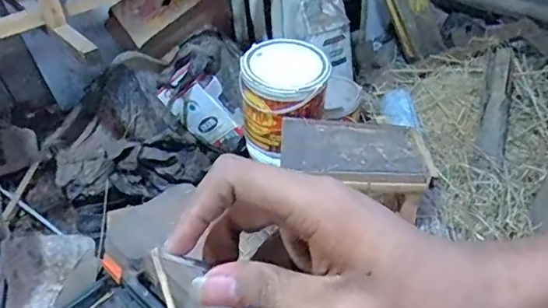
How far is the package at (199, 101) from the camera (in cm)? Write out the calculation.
Opposite edges: (172, 74), (243, 150)
Actual size ≈ 26.1 cm
Size in the image = √((243 - 172)² + (150 - 74)²) = 104 px
Focal length ≈ 500 px
Depth = focal length × actual size / size in the image = 500 × 26.1 / 104 = 125.5 cm
